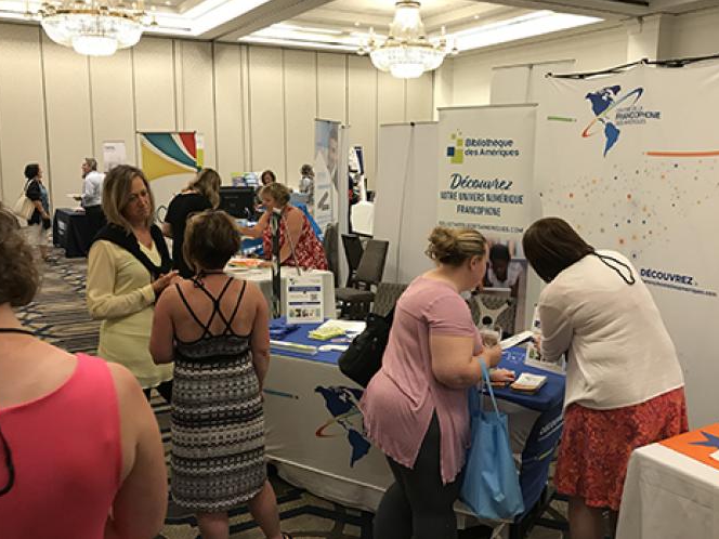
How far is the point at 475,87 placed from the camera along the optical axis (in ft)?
45.1

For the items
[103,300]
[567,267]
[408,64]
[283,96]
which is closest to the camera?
[567,267]

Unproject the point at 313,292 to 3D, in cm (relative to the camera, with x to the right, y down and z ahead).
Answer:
(-25, 13, 365)

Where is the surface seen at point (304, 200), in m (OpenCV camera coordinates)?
(-0.82, -1.03, 10.12)

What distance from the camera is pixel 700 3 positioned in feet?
27.8

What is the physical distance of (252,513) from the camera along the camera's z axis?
8.29 ft

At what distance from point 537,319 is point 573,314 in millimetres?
693

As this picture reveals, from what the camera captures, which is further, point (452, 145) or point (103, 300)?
point (452, 145)

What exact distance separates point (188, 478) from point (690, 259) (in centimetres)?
266

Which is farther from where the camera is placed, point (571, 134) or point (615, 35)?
point (615, 35)

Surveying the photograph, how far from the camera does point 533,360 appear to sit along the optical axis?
9.69 feet

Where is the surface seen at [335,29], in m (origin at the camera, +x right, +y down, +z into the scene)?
(-0.46, -4.54, 12.72)

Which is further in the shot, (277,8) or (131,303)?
(277,8)

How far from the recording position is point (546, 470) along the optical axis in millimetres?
2946

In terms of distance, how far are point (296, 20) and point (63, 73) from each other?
4.10m

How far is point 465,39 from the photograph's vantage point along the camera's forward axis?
1281cm

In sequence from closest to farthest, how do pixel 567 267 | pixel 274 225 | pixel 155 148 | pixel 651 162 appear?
pixel 567 267, pixel 651 162, pixel 274 225, pixel 155 148

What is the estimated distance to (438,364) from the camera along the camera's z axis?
7.02ft

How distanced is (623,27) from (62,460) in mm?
11295

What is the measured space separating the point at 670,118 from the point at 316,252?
2764mm

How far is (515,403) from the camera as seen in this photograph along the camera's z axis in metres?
2.61

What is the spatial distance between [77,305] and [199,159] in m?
2.42

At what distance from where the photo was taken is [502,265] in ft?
15.2
